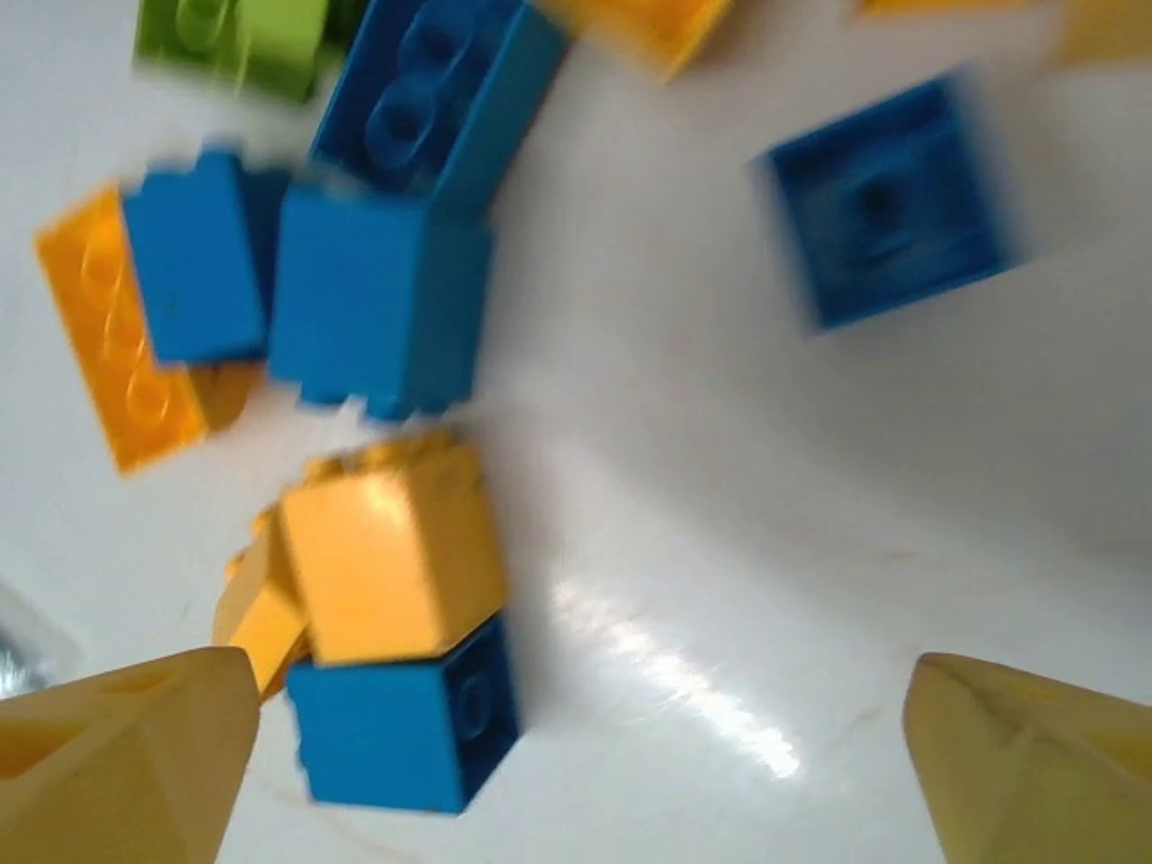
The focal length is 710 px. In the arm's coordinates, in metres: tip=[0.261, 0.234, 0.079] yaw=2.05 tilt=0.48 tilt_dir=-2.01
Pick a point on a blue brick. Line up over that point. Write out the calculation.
Blue brick: pixel (405, 737)
Spot straight below the gripper: (669, 561)
Gap right in the picture ≈ -0.050 m
Gap up in the picture ≈ -0.035 m
Picture right, in the arm's axes = (cos(yaw), sin(yaw)) = (cos(2.05), sin(2.05)) = (-0.461, 0.887)
Picture up, in the arm's axes = (-sin(yaw), cos(yaw)) = (-0.887, -0.461)
Move = gap right × picture right + gap up × picture up = -0.050 × (-0.461, 0.887) + (-0.035) × (-0.887, -0.461) = (0.054, -0.028) m
New position = tip + move = (0.261, 0.234) + (0.054, -0.028) = (0.315, 0.206) m
Length of the move = √(0.054² + (-0.028)²) = 0.061 m
Lined up before the move (within 0.02 m)? 0.061 ≥ 0.02, so no
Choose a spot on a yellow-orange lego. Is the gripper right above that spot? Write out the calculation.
Yellow-orange lego: pixel (153, 413)
Spot straight below the gripper: (669, 561)
Gap right in the picture ≈ -0.122 m
Gap up in the picture ≈ 0.031 m
Picture right, in the arm's axes = (cos(yaw), sin(yaw)) = (cos(2.05), sin(2.05)) = (-0.461, 0.887)
Picture up, in the arm's axes = (-sin(yaw), cos(yaw)) = (-0.887, -0.461)
Move = gap right × picture right + gap up × picture up = -0.122 × (-0.461, 0.887) + 0.031 × (-0.887, -0.461) = (0.029, -0.123) m
New position = tip + move = (0.261, 0.234) + (0.029, -0.123) = (0.290, 0.111) m
Length of the move = √(0.029² + (-0.123)²) = 0.126 m
Lined up (within 0.02 m)? 0.126 ≥ 0.02, so no
